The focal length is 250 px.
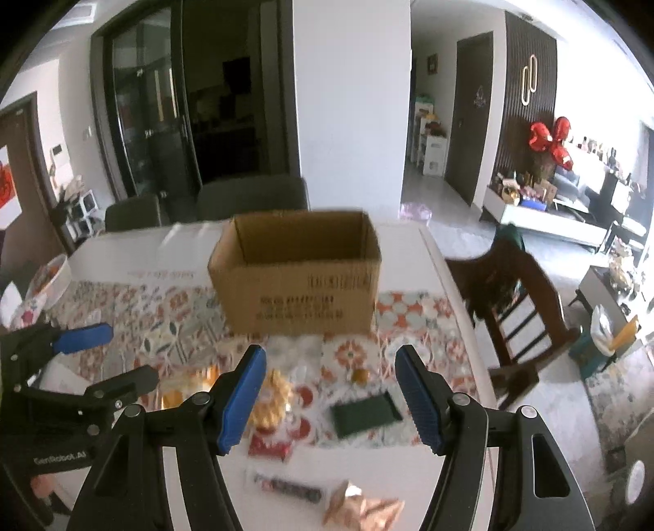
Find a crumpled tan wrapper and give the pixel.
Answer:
[360,507]

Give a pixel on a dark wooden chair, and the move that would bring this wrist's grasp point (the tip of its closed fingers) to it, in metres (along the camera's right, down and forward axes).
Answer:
(519, 302), offset (0.446, 0.015, 0.346)

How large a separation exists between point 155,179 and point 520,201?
298.0cm

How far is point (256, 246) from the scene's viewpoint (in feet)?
1.474

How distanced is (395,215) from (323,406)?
140.3 centimetres

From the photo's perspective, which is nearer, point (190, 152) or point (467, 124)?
point (190, 152)

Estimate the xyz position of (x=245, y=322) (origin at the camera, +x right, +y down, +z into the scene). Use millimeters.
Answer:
(-136, 65, 379)

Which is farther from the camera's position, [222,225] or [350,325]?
[222,225]

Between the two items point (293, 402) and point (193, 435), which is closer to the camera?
point (193, 435)

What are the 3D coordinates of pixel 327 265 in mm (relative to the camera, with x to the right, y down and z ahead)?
(-4, -19, 305)

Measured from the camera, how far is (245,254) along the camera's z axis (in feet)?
1.512

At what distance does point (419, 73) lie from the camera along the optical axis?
2945 mm

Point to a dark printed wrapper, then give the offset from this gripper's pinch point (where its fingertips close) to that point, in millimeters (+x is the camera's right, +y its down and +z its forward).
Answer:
[286,488], offset (-54, 208, 90)

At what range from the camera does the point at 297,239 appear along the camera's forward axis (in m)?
0.444

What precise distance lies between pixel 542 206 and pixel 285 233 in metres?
2.428

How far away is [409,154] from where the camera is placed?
351.9 centimetres

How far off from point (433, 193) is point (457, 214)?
1.730ft

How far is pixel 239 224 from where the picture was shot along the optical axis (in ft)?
1.370

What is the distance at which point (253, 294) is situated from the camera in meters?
0.335

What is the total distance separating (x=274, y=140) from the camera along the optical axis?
4.505ft
